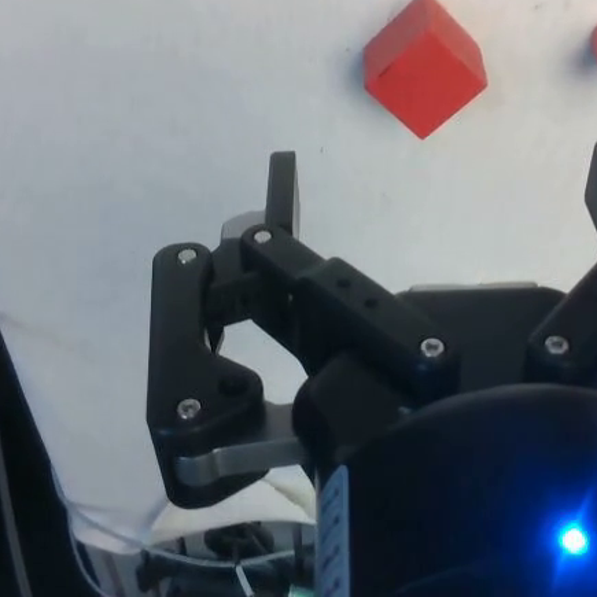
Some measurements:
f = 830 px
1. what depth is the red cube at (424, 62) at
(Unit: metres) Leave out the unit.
0.451
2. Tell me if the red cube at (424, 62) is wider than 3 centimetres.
Yes
